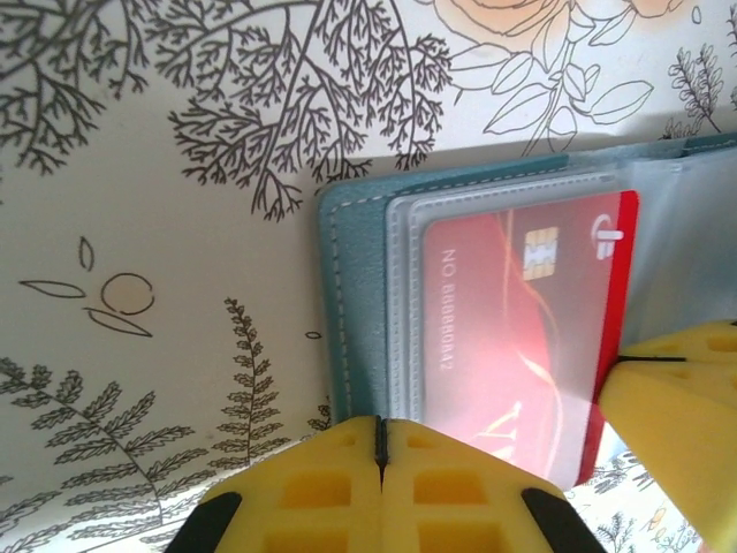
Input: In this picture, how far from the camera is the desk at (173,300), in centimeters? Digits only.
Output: 7.4
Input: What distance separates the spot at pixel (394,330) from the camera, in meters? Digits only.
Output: 0.088
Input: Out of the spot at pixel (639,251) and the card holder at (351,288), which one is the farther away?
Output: spot at pixel (639,251)
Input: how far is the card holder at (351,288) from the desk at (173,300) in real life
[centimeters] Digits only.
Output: 3.1
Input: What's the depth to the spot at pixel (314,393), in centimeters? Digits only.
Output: 9.4
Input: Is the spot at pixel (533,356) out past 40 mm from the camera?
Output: yes
